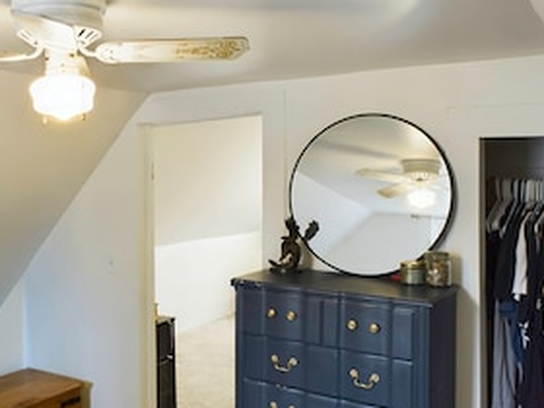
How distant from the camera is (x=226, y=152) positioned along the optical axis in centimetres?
532

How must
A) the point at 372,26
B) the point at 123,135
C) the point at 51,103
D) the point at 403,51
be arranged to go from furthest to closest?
the point at 123,135 > the point at 403,51 > the point at 372,26 > the point at 51,103

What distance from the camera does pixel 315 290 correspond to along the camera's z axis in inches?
117

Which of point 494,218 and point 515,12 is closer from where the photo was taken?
point 515,12

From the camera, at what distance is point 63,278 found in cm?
420

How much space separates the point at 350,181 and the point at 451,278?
0.59m

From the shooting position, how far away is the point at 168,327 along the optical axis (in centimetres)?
435

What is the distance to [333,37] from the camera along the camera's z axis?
2.52 meters

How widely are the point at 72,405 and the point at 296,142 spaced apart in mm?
1954

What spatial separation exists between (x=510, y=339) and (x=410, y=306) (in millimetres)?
714

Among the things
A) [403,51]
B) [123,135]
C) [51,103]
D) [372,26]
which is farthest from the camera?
[123,135]

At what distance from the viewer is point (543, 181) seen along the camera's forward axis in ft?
11.2

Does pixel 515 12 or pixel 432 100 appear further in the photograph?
pixel 432 100

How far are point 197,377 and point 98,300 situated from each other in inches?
66.9

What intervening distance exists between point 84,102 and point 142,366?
2.34m

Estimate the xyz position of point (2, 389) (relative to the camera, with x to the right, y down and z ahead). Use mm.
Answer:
(-1529, 1051, 3901)

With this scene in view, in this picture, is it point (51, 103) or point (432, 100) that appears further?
point (432, 100)

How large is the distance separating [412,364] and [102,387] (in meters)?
2.05

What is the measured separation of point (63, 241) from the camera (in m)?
4.18

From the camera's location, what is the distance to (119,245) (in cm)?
398

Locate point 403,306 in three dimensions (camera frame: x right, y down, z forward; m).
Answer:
(0.48, 0.39, 2.80)

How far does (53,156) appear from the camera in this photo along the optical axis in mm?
3585

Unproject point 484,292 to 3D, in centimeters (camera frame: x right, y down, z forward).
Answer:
(86, 38, 318)
